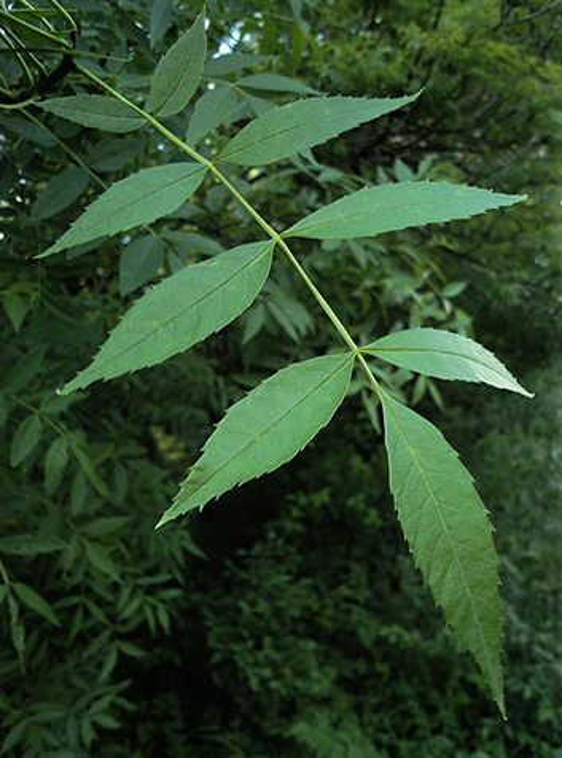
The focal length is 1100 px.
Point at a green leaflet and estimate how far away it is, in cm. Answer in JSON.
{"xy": [446, 535], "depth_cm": 23.0}
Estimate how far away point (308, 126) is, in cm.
28.7
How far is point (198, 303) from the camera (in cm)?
26.3
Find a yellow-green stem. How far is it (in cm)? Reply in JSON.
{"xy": [255, 217], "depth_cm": 28.9}
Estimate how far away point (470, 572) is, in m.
0.225
